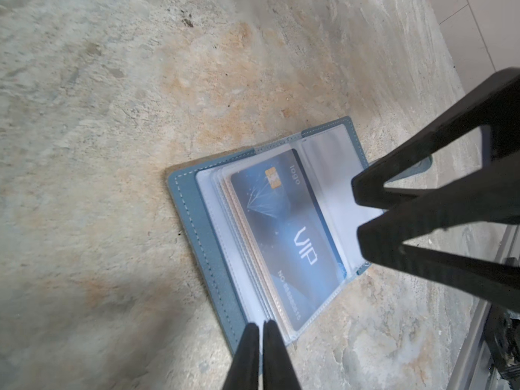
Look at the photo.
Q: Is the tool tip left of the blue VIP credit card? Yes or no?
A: yes
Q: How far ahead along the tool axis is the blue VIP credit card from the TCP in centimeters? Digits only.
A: 5.9
